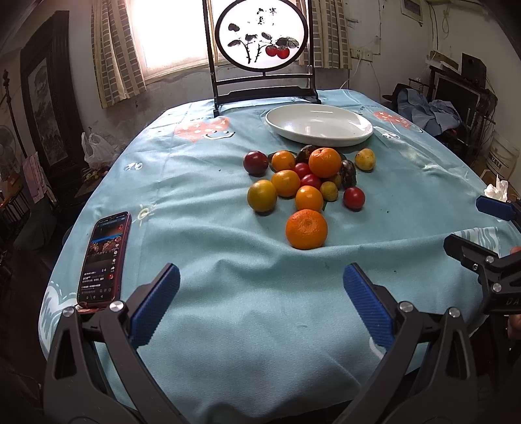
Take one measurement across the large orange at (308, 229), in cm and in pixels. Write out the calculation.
Actual size ≈ 4.4 cm
Edge pixels: (285, 229), (327, 229)
Apparent size = 327 - 285 = 42 px
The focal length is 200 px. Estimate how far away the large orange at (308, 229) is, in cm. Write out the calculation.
Distance = focal length * actual size / apparent size = 200 * 4.4 / 42 = 21.0 cm
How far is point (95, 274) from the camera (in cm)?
18.4
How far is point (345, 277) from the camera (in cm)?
10.7
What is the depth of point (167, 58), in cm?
91.9
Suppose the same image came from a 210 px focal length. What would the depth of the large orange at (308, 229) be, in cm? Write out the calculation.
Distance = focal length * actual size / apparent size = 210 * 4.4 / 42 = 22.0 cm
